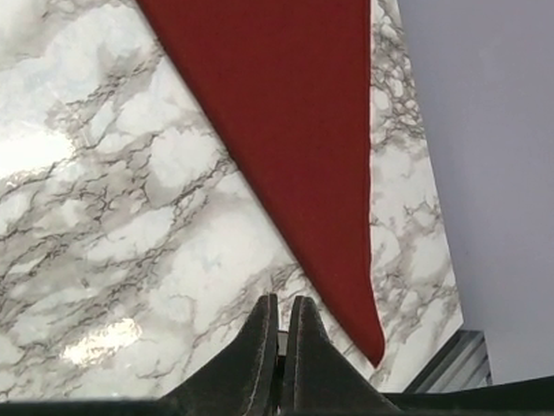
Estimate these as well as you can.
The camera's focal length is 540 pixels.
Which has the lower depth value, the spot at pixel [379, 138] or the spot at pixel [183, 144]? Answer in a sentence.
Comparing the spot at pixel [379, 138] and the spot at pixel [183, 144], the smaller distance from the camera belongs to the spot at pixel [183, 144].
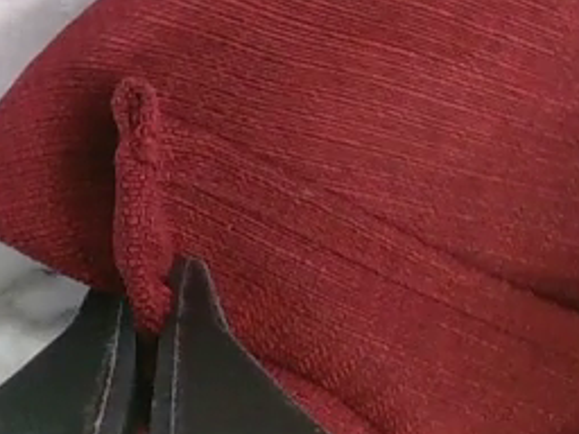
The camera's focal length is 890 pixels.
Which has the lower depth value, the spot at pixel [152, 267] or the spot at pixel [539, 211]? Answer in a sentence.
Comparing the spot at pixel [152, 267] and the spot at pixel [539, 211], the smaller distance from the camera belongs to the spot at pixel [152, 267].
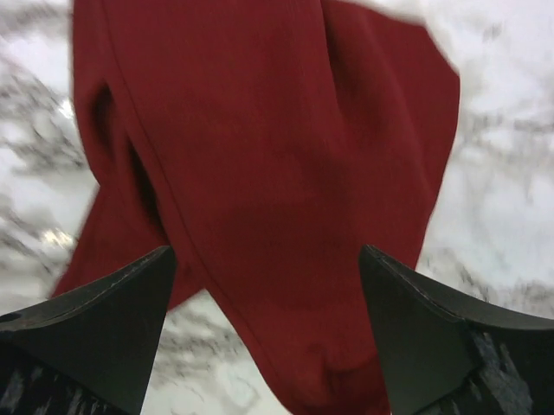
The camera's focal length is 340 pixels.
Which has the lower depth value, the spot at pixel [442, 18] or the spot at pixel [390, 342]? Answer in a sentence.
Comparing the spot at pixel [442, 18] and the spot at pixel [390, 342], the smaller distance from the camera belongs to the spot at pixel [390, 342].
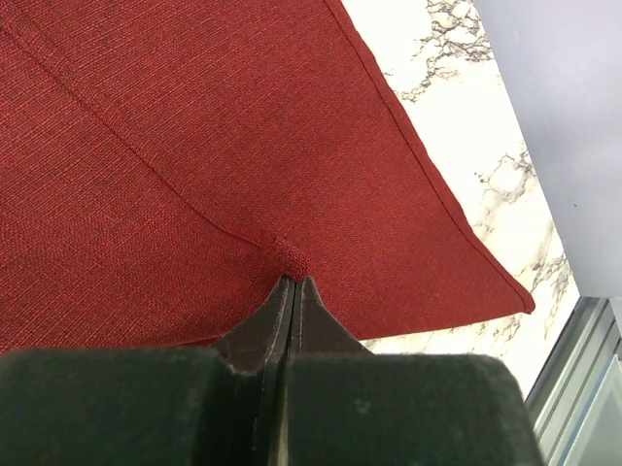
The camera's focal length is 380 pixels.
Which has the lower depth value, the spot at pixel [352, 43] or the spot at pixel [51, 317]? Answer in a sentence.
Comparing the spot at pixel [352, 43] and the spot at pixel [51, 317], the smaller distance from the camera belongs to the spot at pixel [51, 317].
